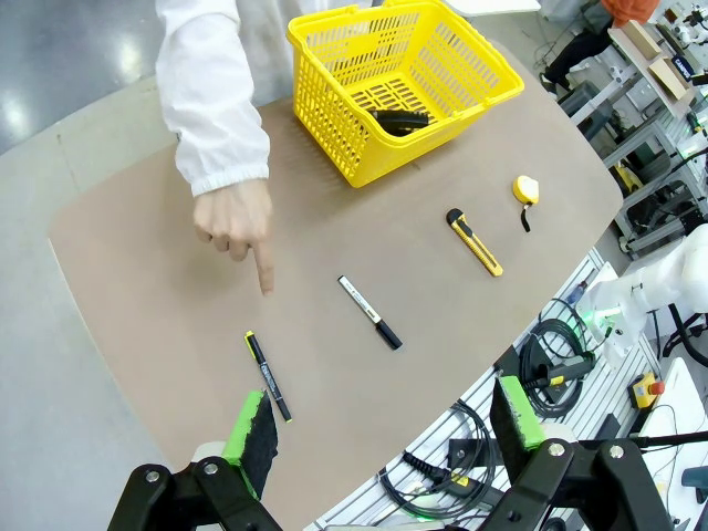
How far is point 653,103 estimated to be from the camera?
2788 millimetres

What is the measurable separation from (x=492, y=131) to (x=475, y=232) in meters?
0.278

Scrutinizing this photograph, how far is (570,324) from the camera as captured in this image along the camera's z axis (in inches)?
35.39

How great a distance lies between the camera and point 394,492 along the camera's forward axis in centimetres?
63.7

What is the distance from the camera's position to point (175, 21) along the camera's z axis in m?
0.393

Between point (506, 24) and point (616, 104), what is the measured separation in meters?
1.152

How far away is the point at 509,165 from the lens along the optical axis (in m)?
0.796

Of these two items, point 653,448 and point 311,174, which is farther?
point 653,448

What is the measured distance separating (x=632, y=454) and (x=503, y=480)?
79.1cm

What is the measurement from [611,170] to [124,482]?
9.911ft

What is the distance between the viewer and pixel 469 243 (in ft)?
2.250

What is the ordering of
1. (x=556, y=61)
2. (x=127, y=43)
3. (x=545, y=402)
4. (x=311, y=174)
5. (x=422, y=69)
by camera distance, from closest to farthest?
(x=311, y=174)
(x=422, y=69)
(x=545, y=402)
(x=127, y=43)
(x=556, y=61)

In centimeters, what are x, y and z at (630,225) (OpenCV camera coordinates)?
(177.3, -29.0, 212.6)

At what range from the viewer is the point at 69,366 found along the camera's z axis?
3.726 feet

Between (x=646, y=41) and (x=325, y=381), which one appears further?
(x=646, y=41)

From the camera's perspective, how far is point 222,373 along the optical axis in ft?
1.674

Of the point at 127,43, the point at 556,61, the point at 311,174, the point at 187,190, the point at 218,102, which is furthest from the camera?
the point at 556,61

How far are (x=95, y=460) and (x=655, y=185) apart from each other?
9.940 feet

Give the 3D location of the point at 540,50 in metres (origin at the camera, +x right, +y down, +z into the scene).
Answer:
(1.601, -1.878, 2.799)

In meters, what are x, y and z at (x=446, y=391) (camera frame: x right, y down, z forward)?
(0.146, 0.188, 0.594)

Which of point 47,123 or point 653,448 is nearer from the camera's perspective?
point 653,448

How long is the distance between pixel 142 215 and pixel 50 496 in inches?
48.35

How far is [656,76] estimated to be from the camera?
138.9 centimetres
